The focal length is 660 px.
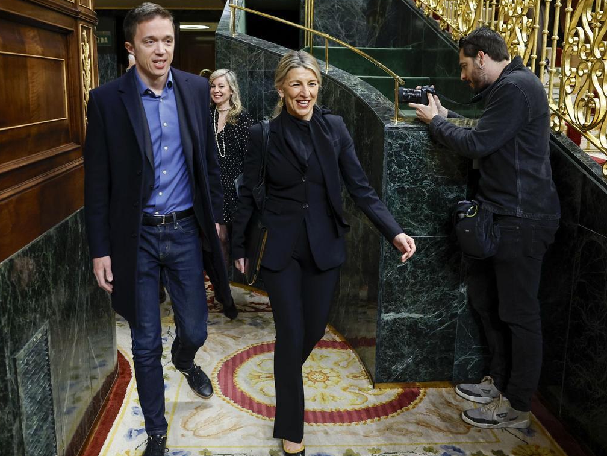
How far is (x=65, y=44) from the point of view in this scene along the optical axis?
2924mm

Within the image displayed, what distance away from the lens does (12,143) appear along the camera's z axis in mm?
2258

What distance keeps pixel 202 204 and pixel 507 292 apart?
4.96 feet

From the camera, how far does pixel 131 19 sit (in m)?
2.54

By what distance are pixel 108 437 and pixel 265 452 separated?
772mm

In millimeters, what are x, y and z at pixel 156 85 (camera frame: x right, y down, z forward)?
(-598, -581, 2683)

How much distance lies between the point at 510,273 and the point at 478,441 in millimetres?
820

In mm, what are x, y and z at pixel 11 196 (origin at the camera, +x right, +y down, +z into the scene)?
(-974, -104, 2181)

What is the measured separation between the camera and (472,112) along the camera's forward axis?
16.6 ft

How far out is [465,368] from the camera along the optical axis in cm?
374

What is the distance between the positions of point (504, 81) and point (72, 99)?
6.42 feet

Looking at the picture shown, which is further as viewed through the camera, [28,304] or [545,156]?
[545,156]

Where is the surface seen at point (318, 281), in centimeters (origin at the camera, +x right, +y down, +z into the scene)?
(7, 23, 287)

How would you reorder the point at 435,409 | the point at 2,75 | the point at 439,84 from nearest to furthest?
the point at 2,75, the point at 435,409, the point at 439,84

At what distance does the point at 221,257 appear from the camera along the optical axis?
2883 mm

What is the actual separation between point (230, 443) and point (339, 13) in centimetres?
656

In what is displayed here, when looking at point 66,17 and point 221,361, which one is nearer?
point 66,17

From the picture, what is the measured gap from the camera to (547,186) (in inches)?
122

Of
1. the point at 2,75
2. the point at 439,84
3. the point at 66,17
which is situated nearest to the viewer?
the point at 2,75

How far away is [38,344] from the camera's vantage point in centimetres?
242

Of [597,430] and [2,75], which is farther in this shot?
[597,430]

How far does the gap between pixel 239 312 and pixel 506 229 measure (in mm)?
2437

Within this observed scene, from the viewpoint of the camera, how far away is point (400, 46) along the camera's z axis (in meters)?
7.65
